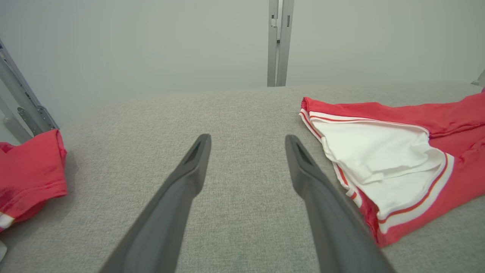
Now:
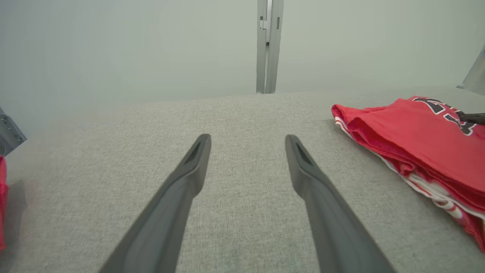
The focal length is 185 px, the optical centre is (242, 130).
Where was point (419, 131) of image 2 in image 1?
[407, 115]
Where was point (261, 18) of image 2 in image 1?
[272, 16]
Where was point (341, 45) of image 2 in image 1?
[350, 42]
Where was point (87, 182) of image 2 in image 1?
[126, 152]
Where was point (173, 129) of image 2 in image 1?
[193, 114]
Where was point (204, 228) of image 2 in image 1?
[220, 184]
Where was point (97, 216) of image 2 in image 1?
[136, 175]
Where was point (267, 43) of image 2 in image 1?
[278, 41]
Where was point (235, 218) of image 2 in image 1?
[244, 178]
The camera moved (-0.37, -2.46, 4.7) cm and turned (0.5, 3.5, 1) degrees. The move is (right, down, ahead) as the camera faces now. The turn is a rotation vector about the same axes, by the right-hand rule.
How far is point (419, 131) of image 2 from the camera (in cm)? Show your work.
In image 1: (407, 115)
Lens distortion: too large to triangulate
Estimated depth ≈ 22.8 cm
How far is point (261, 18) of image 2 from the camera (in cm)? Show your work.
In image 1: (272, 16)
Lens distortion: small
Corrected for the turn = (272, 16) rotated by (-0.5, -3.5, -1) degrees = (258, 19)
Shift in x = 258 - 261 = -3 px, too small to triangulate
Estimated depth ≈ 60.3 cm
